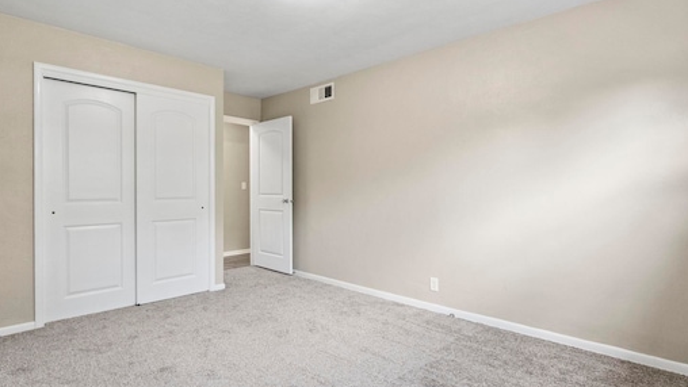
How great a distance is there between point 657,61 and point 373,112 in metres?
2.34

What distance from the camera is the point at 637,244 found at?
8.26 feet

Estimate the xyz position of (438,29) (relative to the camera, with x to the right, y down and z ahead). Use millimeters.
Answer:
(771, -1351, 3108)

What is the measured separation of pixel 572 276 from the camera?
2780 millimetres

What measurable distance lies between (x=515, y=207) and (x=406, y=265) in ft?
3.94

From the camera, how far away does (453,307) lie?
3.43 m

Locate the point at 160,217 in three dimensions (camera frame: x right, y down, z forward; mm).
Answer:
(-1854, 240, 3747)

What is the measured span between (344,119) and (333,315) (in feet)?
7.22

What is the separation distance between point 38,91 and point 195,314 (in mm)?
2252

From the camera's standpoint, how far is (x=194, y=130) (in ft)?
13.0

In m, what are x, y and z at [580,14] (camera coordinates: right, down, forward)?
(1.70, -1.29, 2.75)

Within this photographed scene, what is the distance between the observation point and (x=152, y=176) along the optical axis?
3681 mm

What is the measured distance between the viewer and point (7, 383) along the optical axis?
2.13 meters

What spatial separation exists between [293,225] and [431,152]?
7.24ft

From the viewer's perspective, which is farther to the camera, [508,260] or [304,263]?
[304,263]

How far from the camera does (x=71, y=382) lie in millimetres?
2149

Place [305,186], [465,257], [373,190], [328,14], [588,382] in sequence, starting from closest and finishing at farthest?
[588,382] → [328,14] → [465,257] → [373,190] → [305,186]

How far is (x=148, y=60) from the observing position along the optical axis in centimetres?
362

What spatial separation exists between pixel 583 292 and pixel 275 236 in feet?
11.6

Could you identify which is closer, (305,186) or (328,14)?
(328,14)

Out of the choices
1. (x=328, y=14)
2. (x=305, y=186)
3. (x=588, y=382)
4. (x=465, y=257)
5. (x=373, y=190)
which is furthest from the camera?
(x=305, y=186)

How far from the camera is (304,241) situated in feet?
16.0

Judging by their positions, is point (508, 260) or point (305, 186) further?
point (305, 186)
